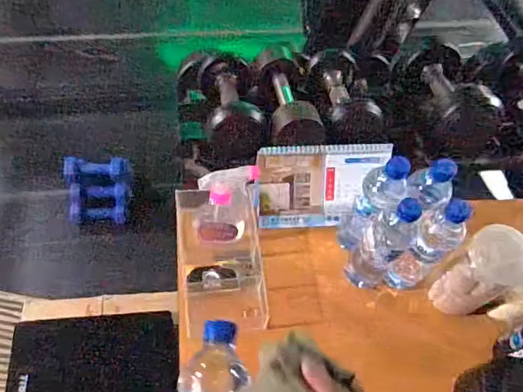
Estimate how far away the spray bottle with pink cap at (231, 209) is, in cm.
75.6
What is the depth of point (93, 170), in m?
1.730
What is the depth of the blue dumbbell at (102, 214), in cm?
183.8
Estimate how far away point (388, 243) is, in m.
0.690
